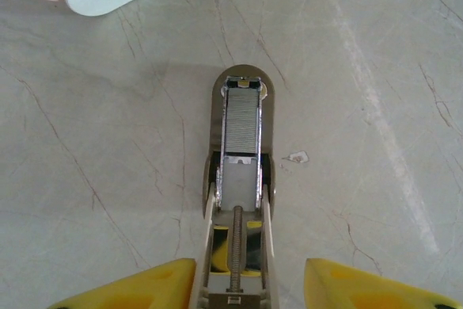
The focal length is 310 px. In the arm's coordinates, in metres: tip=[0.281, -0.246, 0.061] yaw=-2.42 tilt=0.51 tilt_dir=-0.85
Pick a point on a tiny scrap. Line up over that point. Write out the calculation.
Tiny scrap: at (298, 158)
Spot straight below the gripper: (251, 275)
Gap right in the picture ≈ 0.022 m
Gap up in the picture ≈ 0.038 m
Picture right, in the arm's axes = (cos(yaw), sin(yaw)) = (cos(-2.42), sin(-2.42)) = (-0.751, -0.661)
Picture up, in the arm's axes = (-sin(yaw), cos(yaw)) = (0.661, -0.751)
Move = gap right × picture right + gap up × picture up = 0.022 × (-0.751, -0.661) + 0.038 × (0.661, -0.751) = (0.009, -0.043) m
Target = tip + move = (0.281, -0.246) + (0.009, -0.043) = (0.290, -0.289) m
Distance to move = √(0.009² + (-0.043)²) = 0.044 m
Lined up already (within 0.02 m)? 0.044 ≥ 0.02, so no
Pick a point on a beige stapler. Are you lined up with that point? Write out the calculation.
Beige stapler: at (239, 205)
Spot straight below the gripper: (251, 275)
Gap right in the picture ≈ -0.005 m
Gap up in the picture ≈ 0.019 m
Picture right, in the arm's axes = (cos(yaw), sin(yaw)) = (cos(-2.42), sin(-2.42)) = (-0.751, -0.661)
Picture up, in the arm's axes = (-sin(yaw), cos(yaw)) = (0.661, -0.751)
Move = gap right × picture right + gap up × picture up = -0.005 × (-0.751, -0.661) + 0.019 × (0.661, -0.751) = (0.016, -0.011) m
Target = tip + move = (0.281, -0.246) + (0.016, -0.011) = (0.297, -0.257) m
Distance to move = √(0.016² + (-0.011)²) = 0.019 m
Lined up (within 0.02 m)? 0.019 < 0.02, so yes
